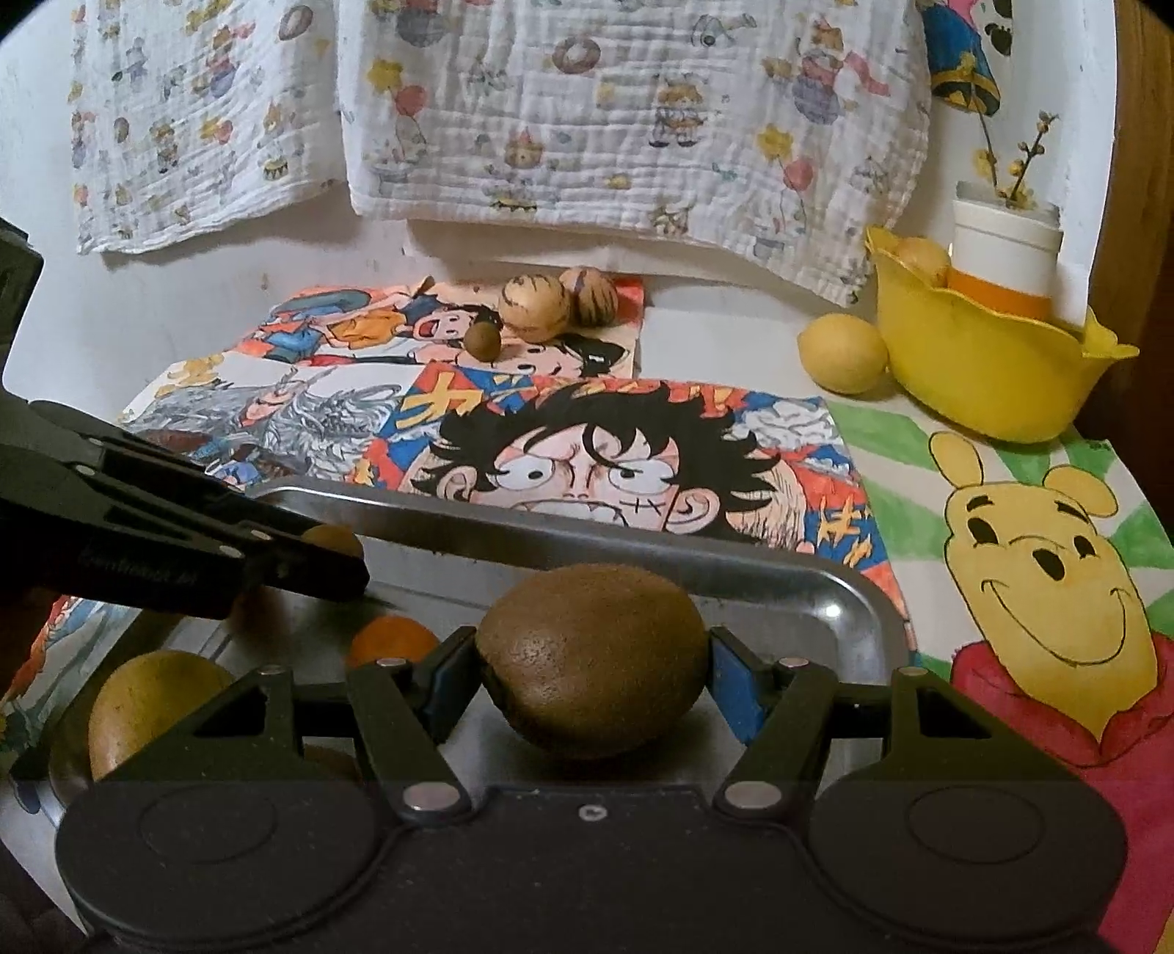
Tell me if the kiwi would slide into a 3 cm opening without touching the sides.
A) No B) Yes
A) No
what's the real distance the metal tray at (844,602) to the kiwi at (591,659)
A) 12 cm B) 6 cm
A) 12 cm
Is the metal tray or the kiwi the nearer one?
A) the kiwi B) the metal tray
A) the kiwi
